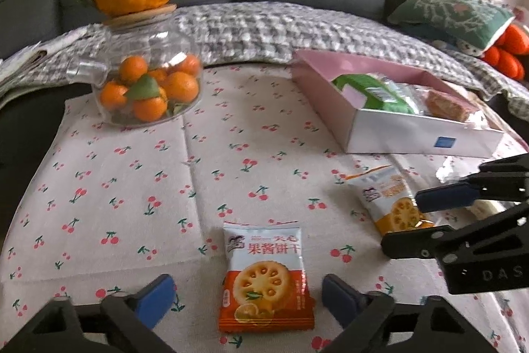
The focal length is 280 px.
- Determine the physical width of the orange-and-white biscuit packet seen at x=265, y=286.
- 44 millimeters
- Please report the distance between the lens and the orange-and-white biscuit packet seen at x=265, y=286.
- 144 millimeters
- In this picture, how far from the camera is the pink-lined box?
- 218 millimeters
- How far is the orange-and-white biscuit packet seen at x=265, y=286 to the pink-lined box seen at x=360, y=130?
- 160 millimeters
